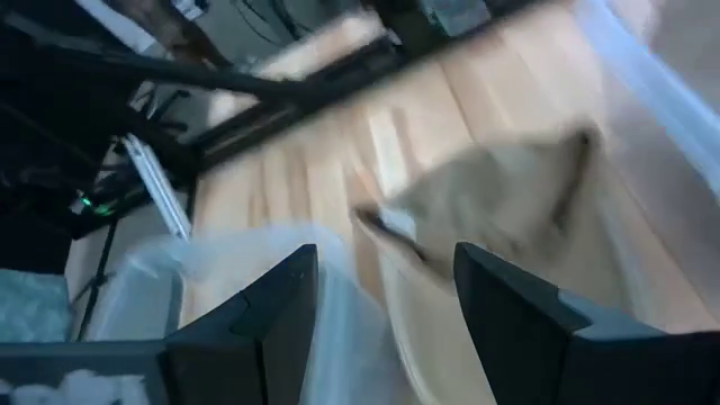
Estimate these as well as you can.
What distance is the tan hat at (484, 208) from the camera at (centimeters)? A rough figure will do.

29 centimeters

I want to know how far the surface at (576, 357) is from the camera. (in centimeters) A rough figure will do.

6 centimeters

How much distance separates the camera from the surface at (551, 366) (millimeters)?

63 millimeters

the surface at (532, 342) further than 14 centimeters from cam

no

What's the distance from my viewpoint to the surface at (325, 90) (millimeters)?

468 millimeters

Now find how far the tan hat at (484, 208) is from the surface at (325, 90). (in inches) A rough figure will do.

11 inches

